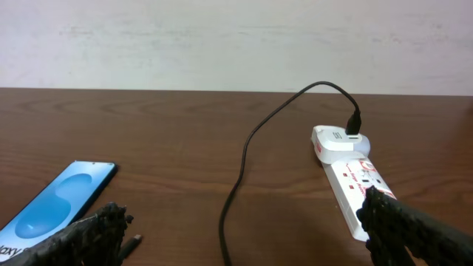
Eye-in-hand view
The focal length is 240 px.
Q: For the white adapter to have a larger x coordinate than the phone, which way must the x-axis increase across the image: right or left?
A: right
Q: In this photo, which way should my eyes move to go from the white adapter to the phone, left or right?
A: left
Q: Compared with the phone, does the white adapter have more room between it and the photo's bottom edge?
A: yes
